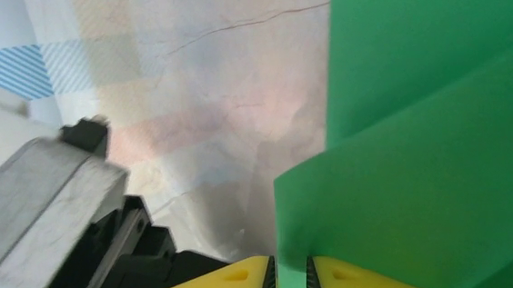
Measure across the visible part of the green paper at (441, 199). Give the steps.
Actual span: about 3.4 cm
Edges: (395, 115), (485, 279)
Span in the image = sqrt((485 - 395)^2 + (279 - 115)^2) = 187 px
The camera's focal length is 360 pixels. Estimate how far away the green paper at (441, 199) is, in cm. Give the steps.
Depth = focal length * actual span / span in the image = 360 * 3.4 / 187 = 6.5 cm
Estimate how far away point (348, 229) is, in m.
0.077
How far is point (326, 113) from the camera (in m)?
0.099
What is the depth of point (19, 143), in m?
0.082
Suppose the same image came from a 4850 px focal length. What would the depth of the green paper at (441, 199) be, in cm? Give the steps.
Depth = focal length * actual span / span in the image = 4850 * 3.4 / 187 = 88.2 cm
